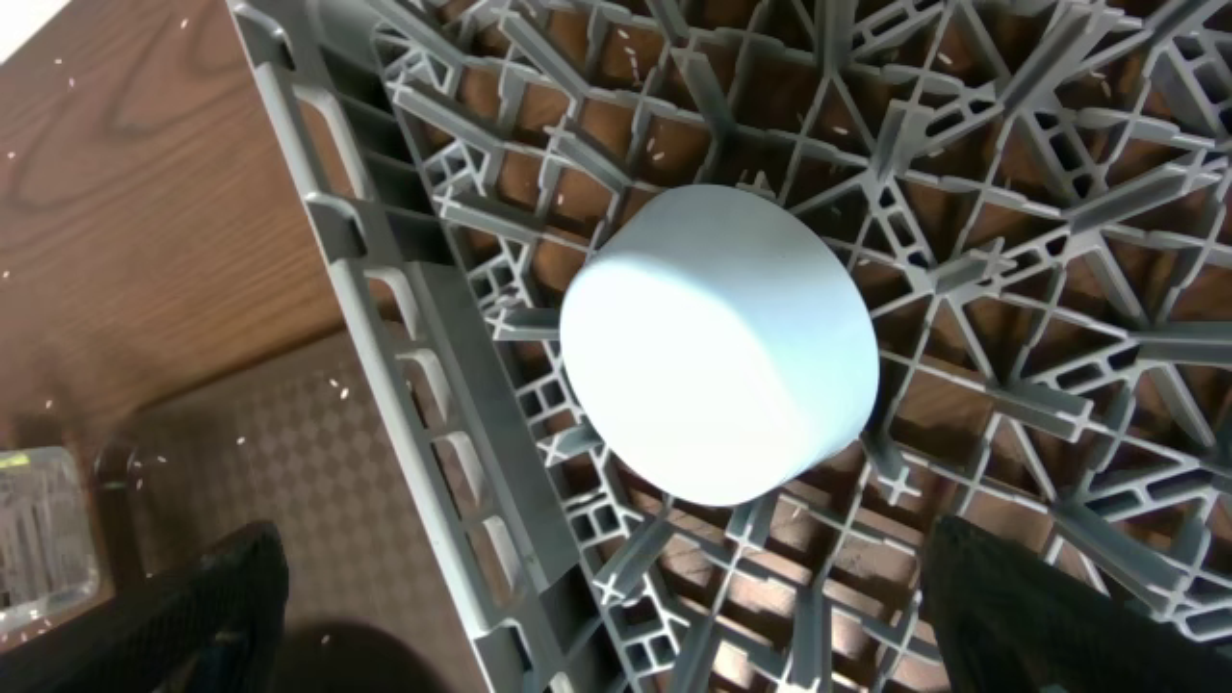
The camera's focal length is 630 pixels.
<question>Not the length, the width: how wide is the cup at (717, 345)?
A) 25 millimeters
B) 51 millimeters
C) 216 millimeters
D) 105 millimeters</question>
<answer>D)</answer>
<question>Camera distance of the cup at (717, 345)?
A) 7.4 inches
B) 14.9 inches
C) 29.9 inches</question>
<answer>A)</answer>
